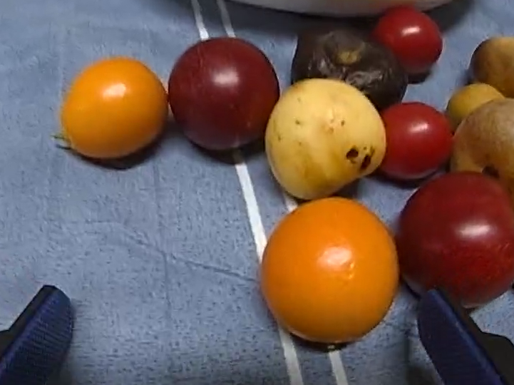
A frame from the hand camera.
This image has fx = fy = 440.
If the arm carries something sideways from the dark red fruit near <224, 83> to the orange fruit near <331, 276>, which direction does it move across the picture, left or right? Right
If the photo were cut vertically halfway between the dark red fruit near <224, 83> and the orange fruit near <331, 276>, would the dark red fruit near <224, 83> be on the right or left piece? Left
